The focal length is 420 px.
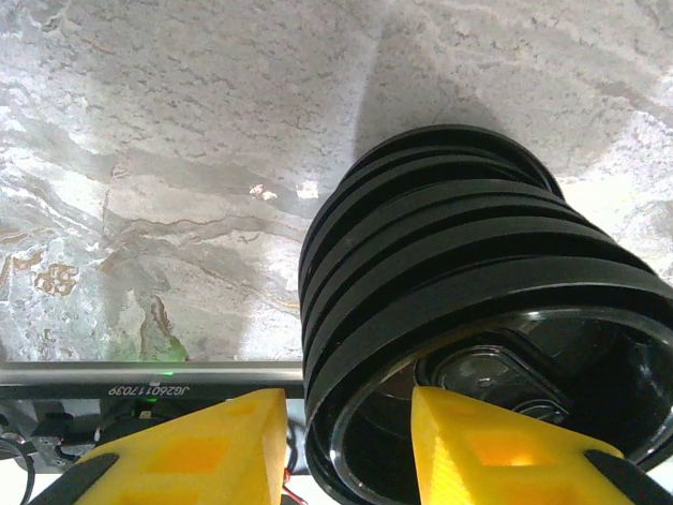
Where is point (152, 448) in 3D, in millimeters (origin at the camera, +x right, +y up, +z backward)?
(-29, -31, -66)

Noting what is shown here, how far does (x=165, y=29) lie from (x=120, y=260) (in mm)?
102

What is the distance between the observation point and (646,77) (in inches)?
5.72

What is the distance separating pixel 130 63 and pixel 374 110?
9.0 cm

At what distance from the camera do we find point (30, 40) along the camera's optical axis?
148 mm

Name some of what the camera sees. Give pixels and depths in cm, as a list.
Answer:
- topmost lid (593, 365): 10.4 cm

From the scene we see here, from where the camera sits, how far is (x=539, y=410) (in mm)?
108

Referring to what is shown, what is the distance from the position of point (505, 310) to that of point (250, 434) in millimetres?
47

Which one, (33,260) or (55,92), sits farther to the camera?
(33,260)

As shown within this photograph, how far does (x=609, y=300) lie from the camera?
71 mm

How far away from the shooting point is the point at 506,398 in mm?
107

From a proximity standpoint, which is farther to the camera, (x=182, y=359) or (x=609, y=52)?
(x=182, y=359)

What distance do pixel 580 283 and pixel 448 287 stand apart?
2.1 cm

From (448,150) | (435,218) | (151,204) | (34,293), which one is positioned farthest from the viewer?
(34,293)

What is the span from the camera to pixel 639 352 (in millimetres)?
94

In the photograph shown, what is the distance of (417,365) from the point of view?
0.10 m

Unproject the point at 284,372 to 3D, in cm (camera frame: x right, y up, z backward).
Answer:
(-2.8, -6.4, -22.5)

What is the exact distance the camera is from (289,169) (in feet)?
0.55
